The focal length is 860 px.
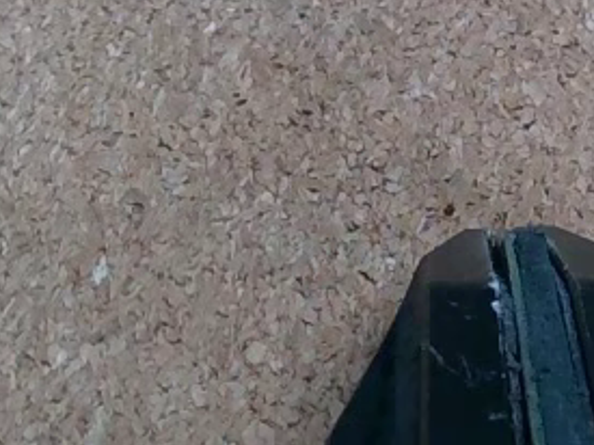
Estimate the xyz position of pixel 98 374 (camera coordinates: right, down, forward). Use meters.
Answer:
(-0.024, 0.019, 0.112)

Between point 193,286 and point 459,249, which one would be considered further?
point 193,286

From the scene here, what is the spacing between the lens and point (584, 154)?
10.7 centimetres

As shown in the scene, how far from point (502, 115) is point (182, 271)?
1.85 inches

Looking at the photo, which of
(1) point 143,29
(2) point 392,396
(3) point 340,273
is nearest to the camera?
(2) point 392,396

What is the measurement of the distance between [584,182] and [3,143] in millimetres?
83

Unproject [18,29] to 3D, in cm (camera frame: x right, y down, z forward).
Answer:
(-4.3, -3.0, 13.9)

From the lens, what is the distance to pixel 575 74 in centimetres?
11.2

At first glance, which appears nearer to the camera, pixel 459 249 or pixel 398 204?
pixel 459 249

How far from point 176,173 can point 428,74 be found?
0.04 metres

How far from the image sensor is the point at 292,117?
0.394ft

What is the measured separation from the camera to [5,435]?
11.2cm

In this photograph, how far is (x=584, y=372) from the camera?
6.6cm

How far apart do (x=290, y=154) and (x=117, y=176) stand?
25 millimetres

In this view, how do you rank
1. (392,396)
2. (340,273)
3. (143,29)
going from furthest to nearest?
(143,29) → (340,273) → (392,396)

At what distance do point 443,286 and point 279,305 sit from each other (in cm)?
3.6

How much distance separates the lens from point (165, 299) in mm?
114

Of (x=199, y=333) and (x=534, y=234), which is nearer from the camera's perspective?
(x=534, y=234)

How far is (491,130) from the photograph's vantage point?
0.11 metres

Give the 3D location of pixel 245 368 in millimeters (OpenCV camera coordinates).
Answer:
(-6, 18, 108)

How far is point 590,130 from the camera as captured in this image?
108 mm

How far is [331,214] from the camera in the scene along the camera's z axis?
113 millimetres
